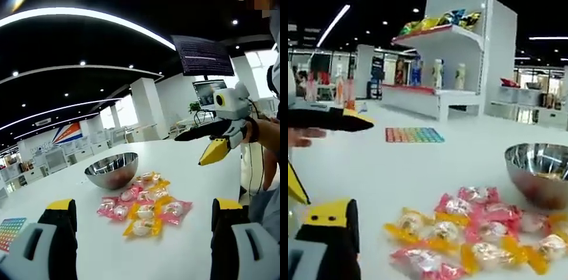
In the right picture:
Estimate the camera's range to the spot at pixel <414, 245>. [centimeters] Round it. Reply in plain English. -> The spot at pixel <414, 245> has a depth from the camera of 23 centimeters.
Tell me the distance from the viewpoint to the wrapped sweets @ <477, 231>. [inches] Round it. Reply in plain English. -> Looking through the camera, the wrapped sweets @ <477, 231> is about 10 inches away.
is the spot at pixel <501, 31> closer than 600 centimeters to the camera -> Yes
